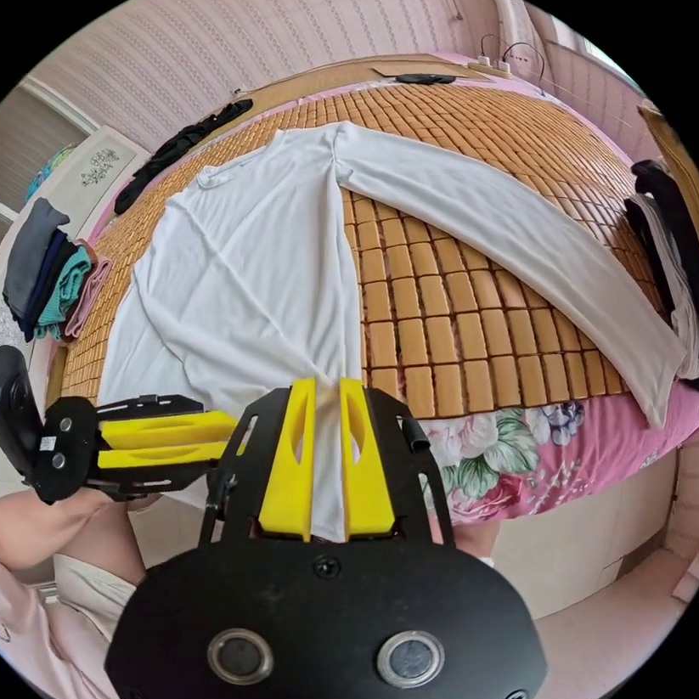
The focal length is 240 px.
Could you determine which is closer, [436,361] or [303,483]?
[303,483]

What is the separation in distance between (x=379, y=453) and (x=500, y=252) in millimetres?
228

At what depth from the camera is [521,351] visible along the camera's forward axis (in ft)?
0.573

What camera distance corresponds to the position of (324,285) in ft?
0.759

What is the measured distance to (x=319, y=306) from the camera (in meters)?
0.225

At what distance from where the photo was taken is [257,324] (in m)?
0.242

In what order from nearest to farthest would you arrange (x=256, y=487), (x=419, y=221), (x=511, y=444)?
1. (x=256, y=487)
2. (x=511, y=444)
3. (x=419, y=221)

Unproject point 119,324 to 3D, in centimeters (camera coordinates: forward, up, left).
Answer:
(32.7, 6.7, 43.7)

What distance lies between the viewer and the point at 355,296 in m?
0.221

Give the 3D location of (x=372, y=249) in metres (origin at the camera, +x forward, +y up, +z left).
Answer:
(0.239, 0.104, -0.025)

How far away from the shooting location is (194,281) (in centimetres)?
29.8

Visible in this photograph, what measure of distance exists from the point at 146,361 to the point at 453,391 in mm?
395

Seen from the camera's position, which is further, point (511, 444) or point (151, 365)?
point (151, 365)

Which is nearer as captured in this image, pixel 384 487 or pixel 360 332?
pixel 384 487

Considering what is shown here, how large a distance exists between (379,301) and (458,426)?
0.126 meters

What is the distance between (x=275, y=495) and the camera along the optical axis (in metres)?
0.059

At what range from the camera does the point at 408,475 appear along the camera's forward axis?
68 mm

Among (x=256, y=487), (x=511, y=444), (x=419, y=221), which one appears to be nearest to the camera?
(x=256, y=487)

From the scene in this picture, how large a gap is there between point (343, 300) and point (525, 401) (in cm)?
18.0

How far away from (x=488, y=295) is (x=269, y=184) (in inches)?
14.19

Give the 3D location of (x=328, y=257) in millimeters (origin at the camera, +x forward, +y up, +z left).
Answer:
(242, 96, 21)

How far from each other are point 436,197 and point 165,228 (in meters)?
0.521

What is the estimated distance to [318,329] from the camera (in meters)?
0.218
